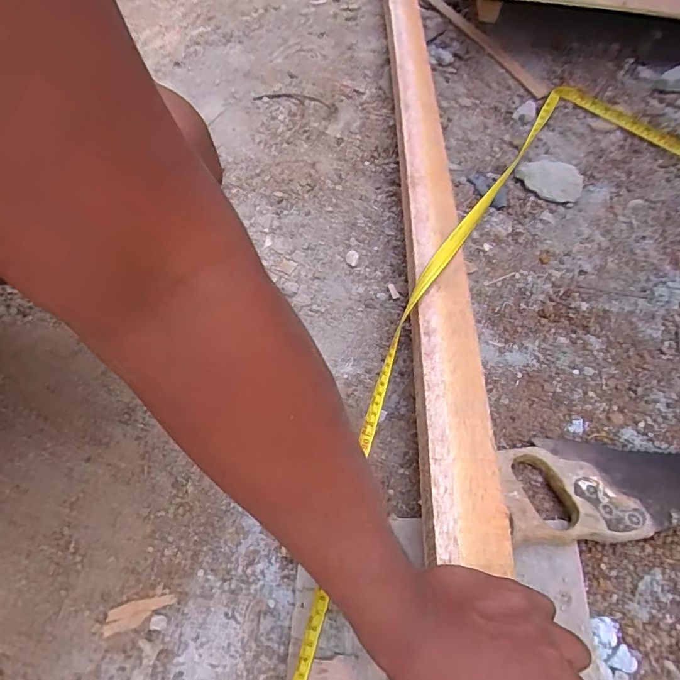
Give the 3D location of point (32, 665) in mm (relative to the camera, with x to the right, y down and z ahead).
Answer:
(-243, 257, 367)

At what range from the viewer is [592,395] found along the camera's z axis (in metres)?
0.51

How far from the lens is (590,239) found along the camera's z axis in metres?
0.64

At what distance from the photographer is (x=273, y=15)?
1023mm

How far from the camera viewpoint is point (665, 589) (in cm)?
40.7

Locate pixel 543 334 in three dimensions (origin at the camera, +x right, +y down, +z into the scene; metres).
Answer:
(0.241, -0.006, 0.551)

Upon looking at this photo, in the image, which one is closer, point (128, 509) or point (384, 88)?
point (128, 509)

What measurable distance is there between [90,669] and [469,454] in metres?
0.34

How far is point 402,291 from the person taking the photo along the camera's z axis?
581 millimetres

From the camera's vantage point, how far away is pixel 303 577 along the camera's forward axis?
0.39 meters

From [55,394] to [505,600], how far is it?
476 millimetres

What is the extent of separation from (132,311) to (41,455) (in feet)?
1.33

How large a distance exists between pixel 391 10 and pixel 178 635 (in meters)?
1.03

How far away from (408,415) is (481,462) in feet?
0.43

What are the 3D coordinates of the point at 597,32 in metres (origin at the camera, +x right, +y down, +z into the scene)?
(0.446, -0.533, 0.805)

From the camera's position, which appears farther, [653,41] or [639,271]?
[653,41]

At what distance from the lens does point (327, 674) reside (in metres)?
0.35

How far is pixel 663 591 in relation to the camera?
40.5 centimetres

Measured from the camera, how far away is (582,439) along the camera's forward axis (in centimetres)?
47.8

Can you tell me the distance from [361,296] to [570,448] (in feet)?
0.93

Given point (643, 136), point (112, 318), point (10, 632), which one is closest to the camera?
point (112, 318)

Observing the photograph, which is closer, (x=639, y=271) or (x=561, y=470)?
(x=561, y=470)

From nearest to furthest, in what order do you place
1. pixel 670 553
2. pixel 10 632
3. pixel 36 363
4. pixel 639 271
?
pixel 10 632 → pixel 670 553 → pixel 36 363 → pixel 639 271
